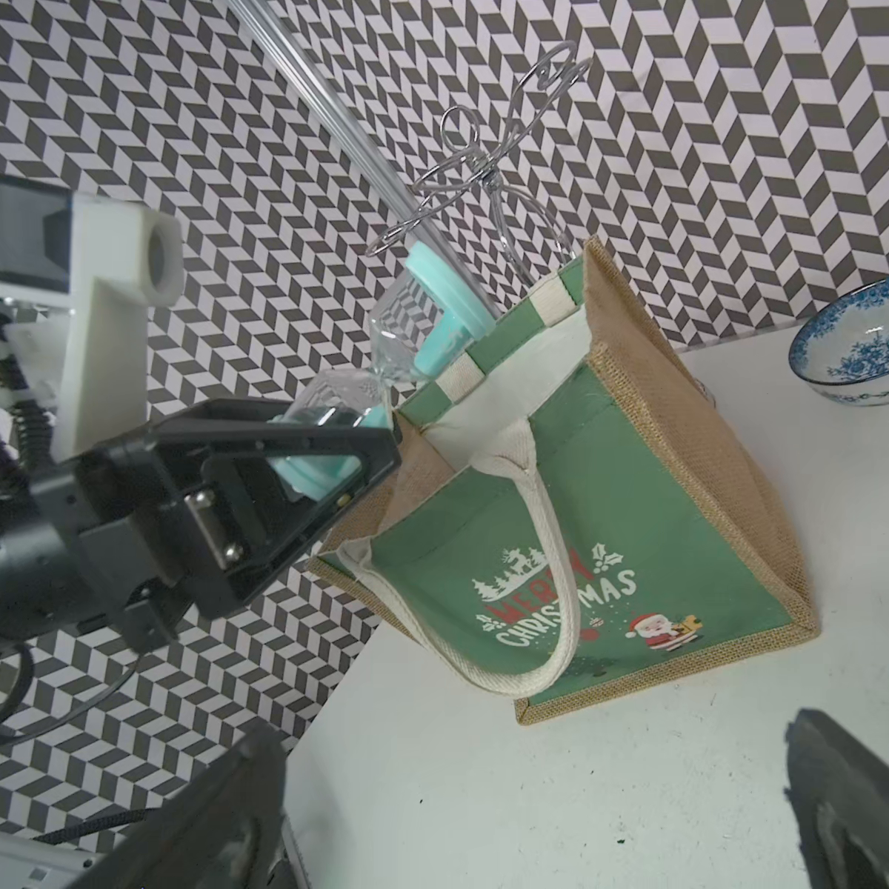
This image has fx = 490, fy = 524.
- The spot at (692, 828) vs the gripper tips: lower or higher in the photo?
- Lower.
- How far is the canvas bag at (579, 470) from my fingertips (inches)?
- 7.2 inches.
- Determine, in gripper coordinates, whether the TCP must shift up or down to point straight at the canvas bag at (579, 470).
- Down.
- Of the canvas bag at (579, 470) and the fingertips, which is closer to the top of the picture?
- The canvas bag at (579, 470).
